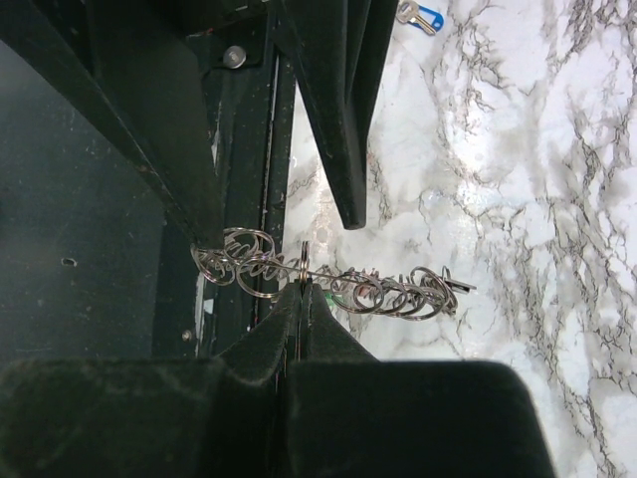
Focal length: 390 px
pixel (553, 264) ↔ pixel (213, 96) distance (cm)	42
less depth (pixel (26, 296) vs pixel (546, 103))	pixel (546, 103)
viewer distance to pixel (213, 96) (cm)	48
